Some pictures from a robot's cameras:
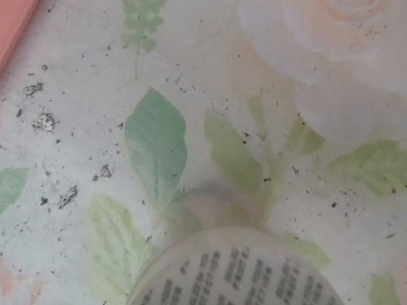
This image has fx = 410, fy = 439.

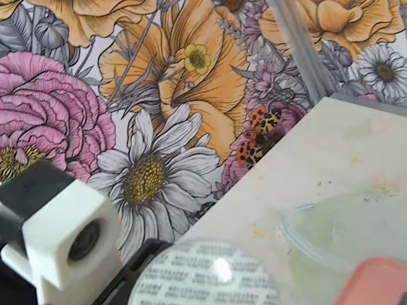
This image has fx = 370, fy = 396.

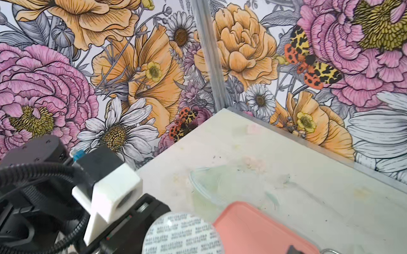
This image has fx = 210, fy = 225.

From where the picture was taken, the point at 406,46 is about 41 centimeters away.
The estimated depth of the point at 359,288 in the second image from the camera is 50 centimeters.
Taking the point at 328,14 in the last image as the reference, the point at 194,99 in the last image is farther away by 37 centimeters.
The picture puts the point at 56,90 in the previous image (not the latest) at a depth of 65 centimeters.
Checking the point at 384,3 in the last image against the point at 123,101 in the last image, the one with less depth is the point at 384,3 in the last image.
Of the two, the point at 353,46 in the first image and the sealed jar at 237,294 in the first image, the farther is the point at 353,46 in the first image.
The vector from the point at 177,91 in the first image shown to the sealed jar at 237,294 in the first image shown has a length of 13 centimeters.
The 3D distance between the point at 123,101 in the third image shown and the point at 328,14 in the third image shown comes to 58 centimeters.
